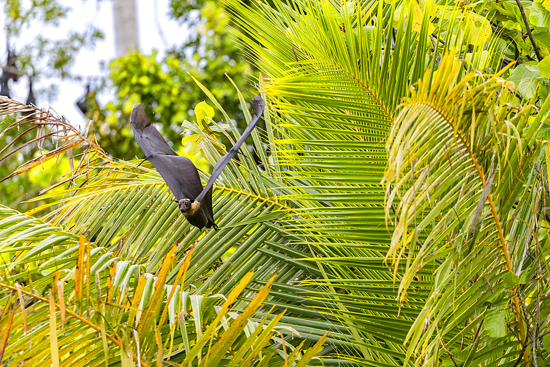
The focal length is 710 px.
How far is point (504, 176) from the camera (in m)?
2.242
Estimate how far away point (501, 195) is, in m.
2.293
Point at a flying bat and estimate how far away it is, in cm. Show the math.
Location: (185, 167)
Edge pixels: (132, 111), (217, 229)
Size in pixels = √((217 - 132)² + (229 - 111)²) = 145 px
Real size ≈ 55.0 cm
Distance = focal length × real size / size in pixels = 710 × 55.0 / 145 = 269.3 cm
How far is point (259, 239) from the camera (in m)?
2.949
